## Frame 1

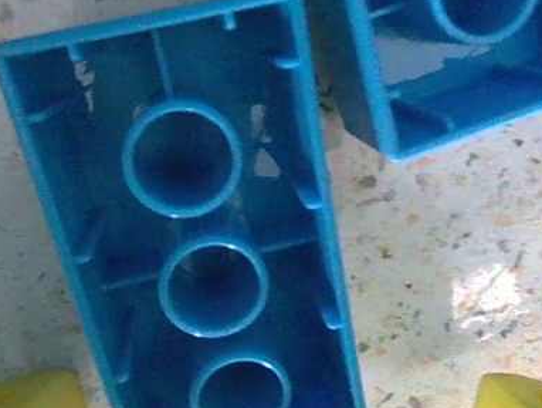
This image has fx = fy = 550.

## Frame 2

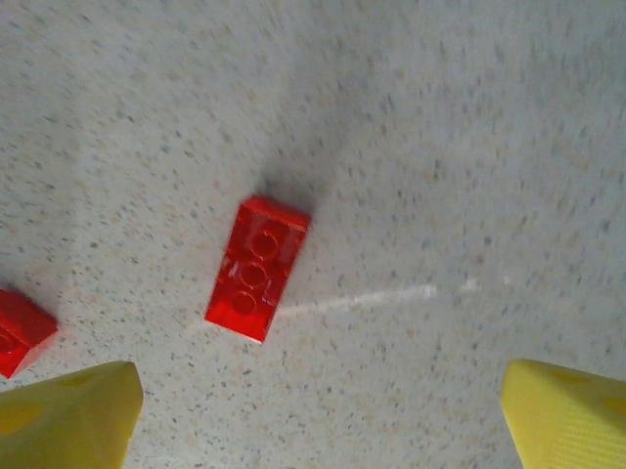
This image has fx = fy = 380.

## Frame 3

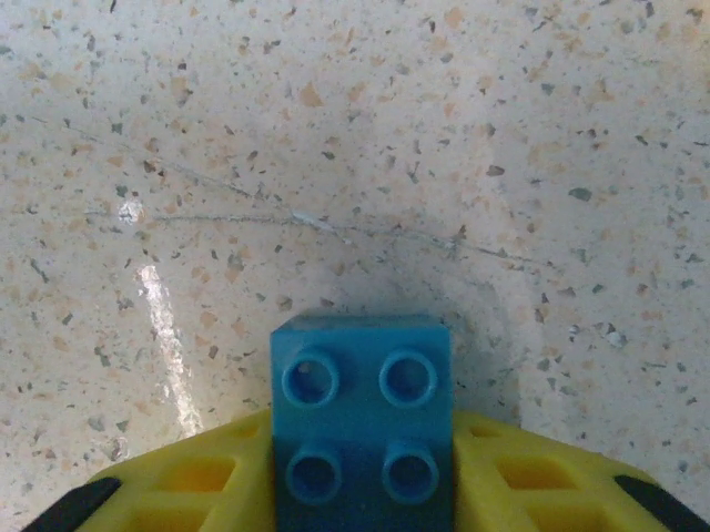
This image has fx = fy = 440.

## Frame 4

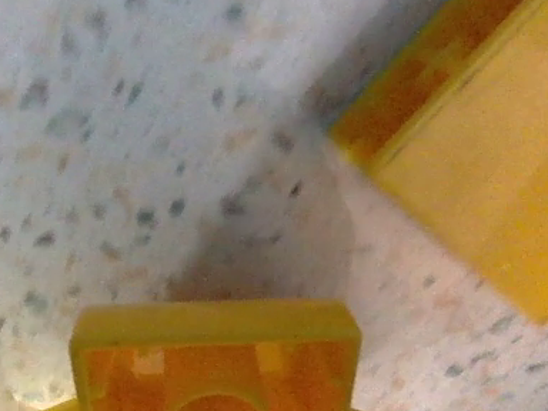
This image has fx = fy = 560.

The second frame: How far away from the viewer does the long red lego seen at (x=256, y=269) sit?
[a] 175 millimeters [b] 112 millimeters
a
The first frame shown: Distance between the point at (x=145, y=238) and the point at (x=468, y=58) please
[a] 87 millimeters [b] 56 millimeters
b
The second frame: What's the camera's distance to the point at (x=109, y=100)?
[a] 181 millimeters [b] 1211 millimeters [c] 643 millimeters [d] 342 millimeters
a
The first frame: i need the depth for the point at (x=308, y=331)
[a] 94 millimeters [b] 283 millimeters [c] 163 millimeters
a
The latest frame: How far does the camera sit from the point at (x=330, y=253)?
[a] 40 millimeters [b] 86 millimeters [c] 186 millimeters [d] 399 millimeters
b
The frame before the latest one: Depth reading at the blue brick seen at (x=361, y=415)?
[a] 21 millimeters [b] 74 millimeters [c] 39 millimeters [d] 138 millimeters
b
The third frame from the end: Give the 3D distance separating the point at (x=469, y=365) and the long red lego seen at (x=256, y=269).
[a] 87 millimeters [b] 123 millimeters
b
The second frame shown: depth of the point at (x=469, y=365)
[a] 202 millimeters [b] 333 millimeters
a
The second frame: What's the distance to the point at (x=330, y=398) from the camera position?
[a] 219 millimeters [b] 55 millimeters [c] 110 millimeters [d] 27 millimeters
a
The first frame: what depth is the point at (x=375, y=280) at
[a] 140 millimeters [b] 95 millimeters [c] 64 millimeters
b
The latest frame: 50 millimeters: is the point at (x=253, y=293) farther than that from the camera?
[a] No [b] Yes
b
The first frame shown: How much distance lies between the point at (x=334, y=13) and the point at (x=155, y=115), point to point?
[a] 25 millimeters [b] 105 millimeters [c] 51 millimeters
a
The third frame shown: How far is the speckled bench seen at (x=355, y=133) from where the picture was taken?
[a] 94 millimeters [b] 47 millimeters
a
